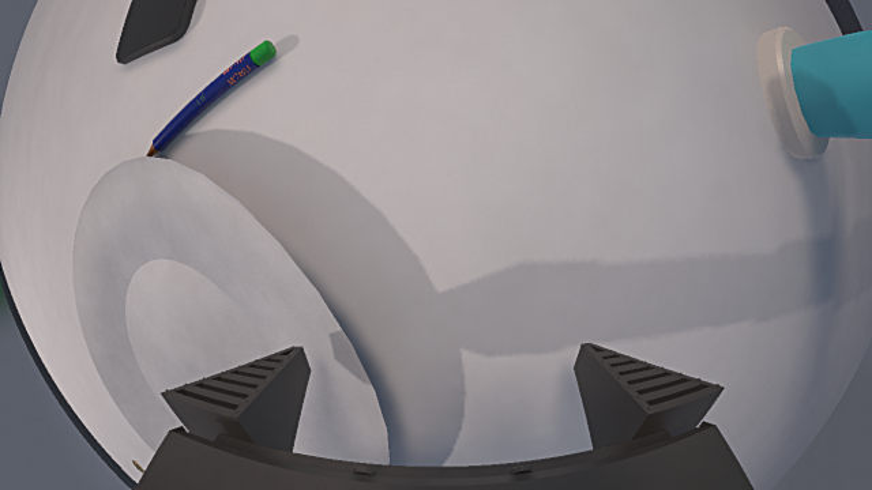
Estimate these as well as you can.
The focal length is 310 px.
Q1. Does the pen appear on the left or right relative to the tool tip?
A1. Left

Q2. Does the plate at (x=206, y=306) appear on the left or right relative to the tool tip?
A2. Left

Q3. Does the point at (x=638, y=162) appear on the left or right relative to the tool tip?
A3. Right

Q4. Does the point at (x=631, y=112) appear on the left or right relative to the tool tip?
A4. Right

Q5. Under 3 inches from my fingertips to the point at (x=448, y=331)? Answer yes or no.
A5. Yes

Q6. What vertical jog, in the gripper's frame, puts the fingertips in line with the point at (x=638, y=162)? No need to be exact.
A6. Up 3 inches

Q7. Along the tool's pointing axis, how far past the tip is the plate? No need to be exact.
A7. ~1 inch

